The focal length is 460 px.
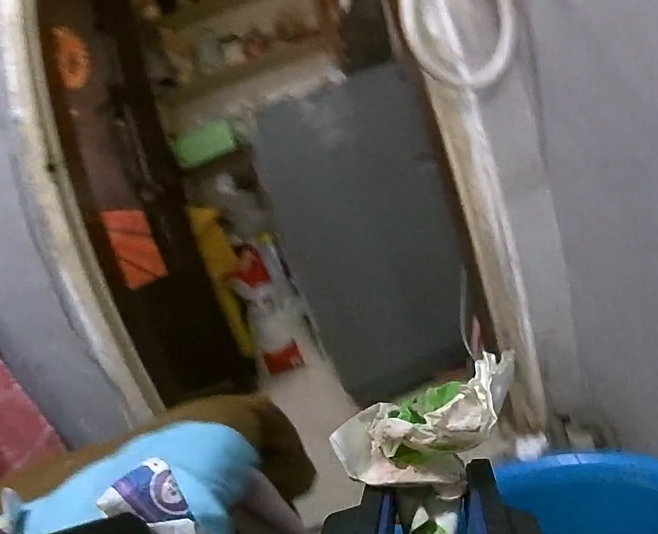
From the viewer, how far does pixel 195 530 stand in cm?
14.0

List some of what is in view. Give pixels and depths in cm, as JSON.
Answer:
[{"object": "doorway", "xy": [247, 195], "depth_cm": 168.8}]

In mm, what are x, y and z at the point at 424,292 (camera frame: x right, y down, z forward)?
(248, 66, 1166)

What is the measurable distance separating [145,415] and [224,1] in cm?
182.8

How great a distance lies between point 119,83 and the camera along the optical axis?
56.40 inches

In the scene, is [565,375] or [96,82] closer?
[565,375]

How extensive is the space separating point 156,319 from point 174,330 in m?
0.077

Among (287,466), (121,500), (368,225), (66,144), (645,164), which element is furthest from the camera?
(368,225)

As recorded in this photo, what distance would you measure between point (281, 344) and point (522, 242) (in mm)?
1110

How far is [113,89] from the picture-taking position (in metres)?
1.430

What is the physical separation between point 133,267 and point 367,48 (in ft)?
3.379

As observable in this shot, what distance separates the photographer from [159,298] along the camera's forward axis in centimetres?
154.0

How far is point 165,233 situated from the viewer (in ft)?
5.027

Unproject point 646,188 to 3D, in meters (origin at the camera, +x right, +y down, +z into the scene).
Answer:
(0.391, -0.120, 0.474)

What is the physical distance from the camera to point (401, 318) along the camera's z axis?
117.8 centimetres

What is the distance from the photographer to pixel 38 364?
734 millimetres

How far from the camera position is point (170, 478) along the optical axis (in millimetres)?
146

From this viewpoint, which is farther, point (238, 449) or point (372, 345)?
point (372, 345)
